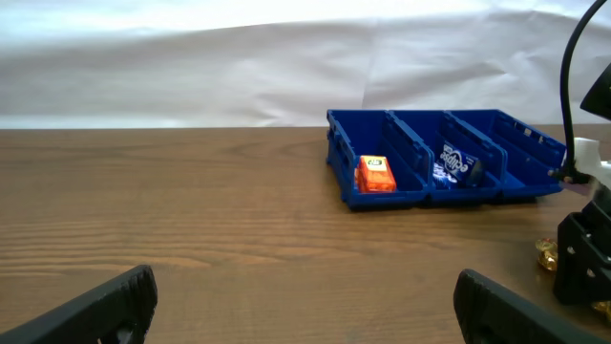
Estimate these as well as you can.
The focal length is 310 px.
1. Does the orange candy at pixel (374, 178) stretch wider than 0.08 m?
No.
2. Work out whether the white sheet at pixel (115, 63) or the blue tray at pixel (402, 135) is the more distant one.
white sheet
3. I'd like the distance from the camera to the orange candy at pixel (374, 178). In meters, please. Just the number.
0.389
